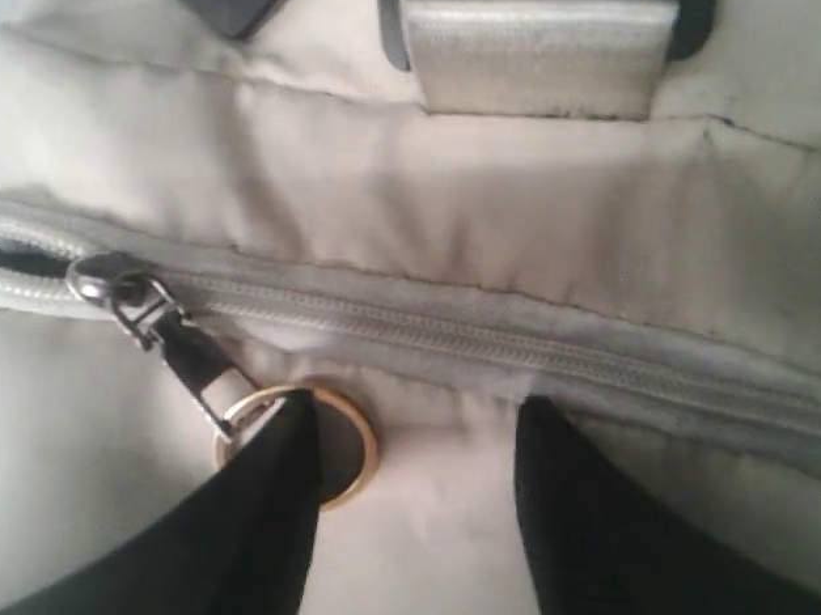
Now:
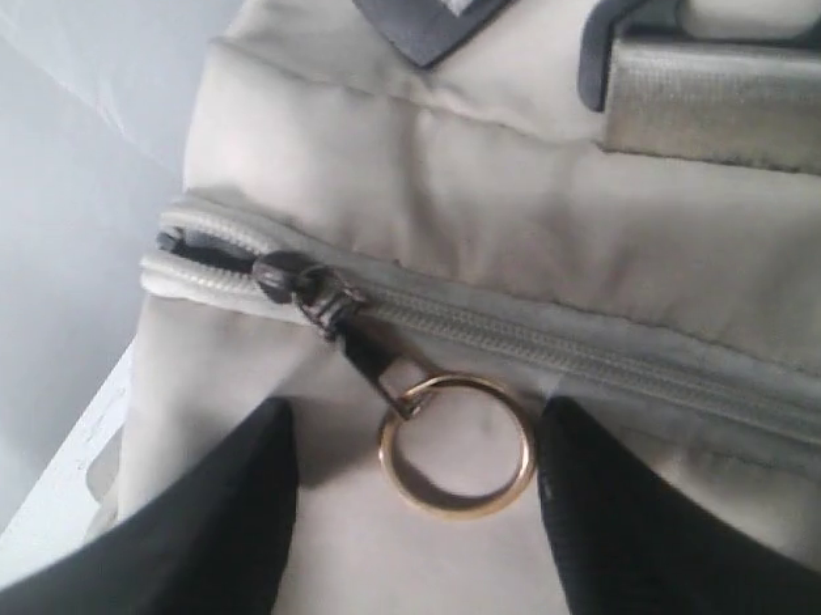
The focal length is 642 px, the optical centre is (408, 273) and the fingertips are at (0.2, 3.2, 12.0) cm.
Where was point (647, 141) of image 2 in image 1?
[465, 100]
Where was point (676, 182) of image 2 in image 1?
[501, 141]
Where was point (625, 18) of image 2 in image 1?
out of view
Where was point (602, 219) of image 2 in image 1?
[435, 186]
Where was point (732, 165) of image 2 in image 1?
[552, 118]
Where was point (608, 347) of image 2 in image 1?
[461, 319]
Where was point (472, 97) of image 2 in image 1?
[292, 65]
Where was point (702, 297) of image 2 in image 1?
[544, 259]
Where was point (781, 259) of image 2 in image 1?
[611, 212]
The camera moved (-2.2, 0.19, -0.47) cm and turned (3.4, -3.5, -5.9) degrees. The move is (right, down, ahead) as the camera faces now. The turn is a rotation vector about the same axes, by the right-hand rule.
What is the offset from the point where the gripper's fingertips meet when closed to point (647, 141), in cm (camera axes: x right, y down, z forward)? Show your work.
Match in image 1: (465, 100)
Lens distortion: small
Corrected for the turn = (465, 100) rotated by (-3.4, 3.5, 5.9) degrees = (519, 148)
Disparity in x = 519 - 647 = -128 px
Pixels from centre = 519 - 408 = 111 px
Depth = (focal length * move right - pixels from centre * move ahead) / disparity = (642 * (-2.2) - 111 * (-0.47)) / (-128) = (-1412.4 - (-52.17)) / (-128) = -1360.23 / (-128) = 10.6 cm
Right of the camera = (x - centre x) * depth / focal length = (647 - 408) * 10.6 / 642 = 3.9 cm
Down from the camera = (y - centre y) * depth / focal length = (141 - 273) * 10.6 / 642 = -2.2 cm
From the fingertips = (right, down, depth) - fingertips = (3.9, -2.2, 10.6) - (0.2, 3.2, 12.0) = (3.7, -5.4, -1.4) cm
Is that point where the fingertips would close? no
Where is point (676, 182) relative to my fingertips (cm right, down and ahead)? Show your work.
Match in image 1: (501, 141)
Lens distortion: small
Corrected for the turn = (501, 141) rotated by (-3.4, 3.5, 5.9) degrees = (551, 191)
Disparity in x = 551 - 676 = -125 px
Pixels from centre = 551 - 408 = 143 px
Depth = (focal length * move right - pixels from centre * move ahead) / disparity = (642 * (-2.2) - 143 * (-0.47)) / (-125) = (-1412.4 - (-67.21)) / (-125) = -1345.19 / (-125) = 10.8 cm
Right of the camera = (x - centre x) * depth / focal length = (676 - 408) * 10.8 / 642 = 4.5 cm
Down from the camera = (y - centre y) * depth / focal length = (182 - 273) * 10.8 / 642 = -1.5 cm
From the fingertips = (right, down, depth) - fingertips = (4.5, -1.5, 10.8) - (0.2, 3.2, 12.0) = (4.3, -4.7, -1.2) cm
Is that point where the fingertips would close? no
